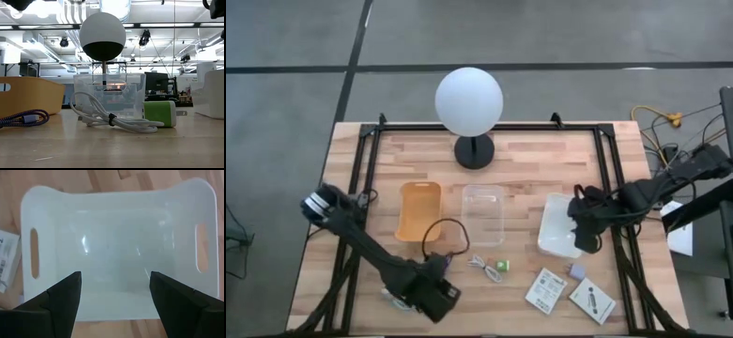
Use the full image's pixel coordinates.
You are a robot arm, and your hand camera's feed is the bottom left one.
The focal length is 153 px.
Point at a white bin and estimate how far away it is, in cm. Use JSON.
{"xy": [118, 240], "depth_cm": 23.1}
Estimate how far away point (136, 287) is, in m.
0.232
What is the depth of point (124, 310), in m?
0.233
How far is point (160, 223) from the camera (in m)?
0.229
